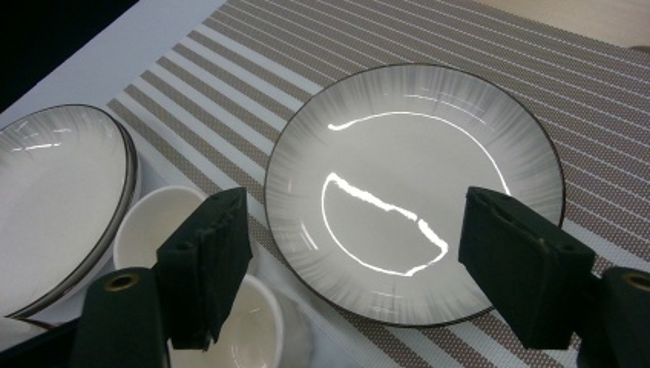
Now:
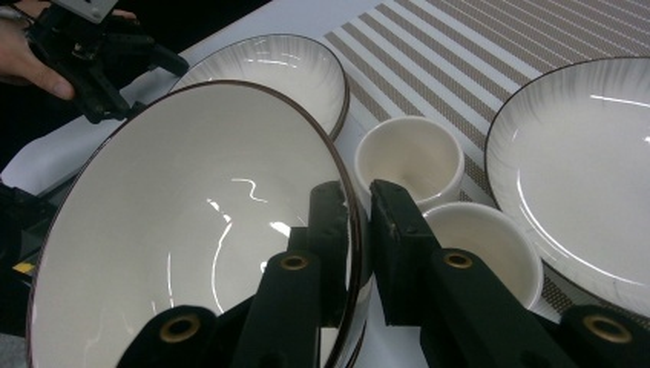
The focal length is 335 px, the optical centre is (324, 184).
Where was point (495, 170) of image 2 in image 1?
[283, 207]
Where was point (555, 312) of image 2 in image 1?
[356, 331]
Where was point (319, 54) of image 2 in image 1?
[104, 120]
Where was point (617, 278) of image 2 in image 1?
[398, 282]
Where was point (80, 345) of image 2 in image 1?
out of view
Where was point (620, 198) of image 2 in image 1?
[398, 200]
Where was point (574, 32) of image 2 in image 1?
[350, 45]
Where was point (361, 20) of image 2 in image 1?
[160, 66]
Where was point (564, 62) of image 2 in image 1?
[345, 75]
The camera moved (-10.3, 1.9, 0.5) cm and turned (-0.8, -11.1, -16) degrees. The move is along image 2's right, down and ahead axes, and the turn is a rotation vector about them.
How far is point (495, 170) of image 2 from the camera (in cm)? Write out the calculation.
In image 1: (283, 207)
Lens distortion: small
Without the rotation = (283, 207) rotated by (0.8, 11.1, 16) degrees = (343, 199)
Shift in x = 343 - 495 = -152 px
Pixels from centre = 343 - 324 = 19 px
Depth = (focal length * move right - pixels from centre * move ahead) / shift = (335 * (-10.3) - 19 * 0.5) / (-152) = (-3450.5 - 9.5) / (-152) = -3460 / (-152) = 22.8 cm
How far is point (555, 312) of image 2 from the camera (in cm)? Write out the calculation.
In image 1: (356, 331)
Lens distortion: small
Without the rotation = (356, 331) rotated by (0.8, 11.1, 16) degrees = (379, 341)
Shift in x = 379 - 555 = -176 px
Pixels from centre = 379 - 324 = 55 px
Depth = (focal length * move right - pixels from centre * move ahead) / shift = (335 * (-10.3) - 55 * 0.5) / (-176) = (-3450.5 - 27.5) / (-176) = -3478 / (-176) = 19.8 cm
